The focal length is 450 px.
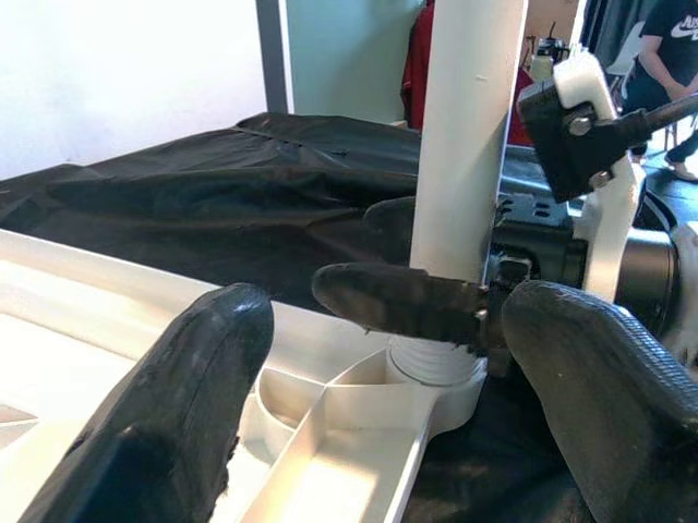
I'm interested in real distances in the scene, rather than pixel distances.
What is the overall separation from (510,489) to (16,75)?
637 mm

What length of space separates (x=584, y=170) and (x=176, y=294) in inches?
8.65

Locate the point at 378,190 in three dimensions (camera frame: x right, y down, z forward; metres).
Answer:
(0.023, -0.073, 0.440)

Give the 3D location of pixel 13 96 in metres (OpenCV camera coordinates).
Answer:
(-0.392, -0.193, 0.509)

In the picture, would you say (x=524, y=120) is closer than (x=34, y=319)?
Yes

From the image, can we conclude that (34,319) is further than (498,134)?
Yes

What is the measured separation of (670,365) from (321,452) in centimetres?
16.2

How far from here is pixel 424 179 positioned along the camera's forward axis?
18.7 centimetres

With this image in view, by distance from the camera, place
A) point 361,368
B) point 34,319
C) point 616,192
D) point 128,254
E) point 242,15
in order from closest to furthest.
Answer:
point 616,192
point 361,368
point 34,319
point 128,254
point 242,15

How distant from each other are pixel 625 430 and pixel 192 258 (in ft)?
1.120

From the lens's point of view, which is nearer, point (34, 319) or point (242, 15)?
point (34, 319)

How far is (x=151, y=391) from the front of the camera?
0.061 m

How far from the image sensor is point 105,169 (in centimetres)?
51.9

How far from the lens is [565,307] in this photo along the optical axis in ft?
0.260

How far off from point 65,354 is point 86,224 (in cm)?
17.2

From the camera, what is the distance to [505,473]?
202 mm

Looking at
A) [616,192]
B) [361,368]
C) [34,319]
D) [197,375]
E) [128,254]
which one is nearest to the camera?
[197,375]

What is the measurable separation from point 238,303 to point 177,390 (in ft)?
0.087

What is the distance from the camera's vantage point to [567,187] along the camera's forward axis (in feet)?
0.516

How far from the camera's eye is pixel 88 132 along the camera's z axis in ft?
1.948

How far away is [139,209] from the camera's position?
39.9 centimetres

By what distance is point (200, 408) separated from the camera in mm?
64

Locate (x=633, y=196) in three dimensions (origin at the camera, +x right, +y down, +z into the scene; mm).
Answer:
(94, -23, 153)
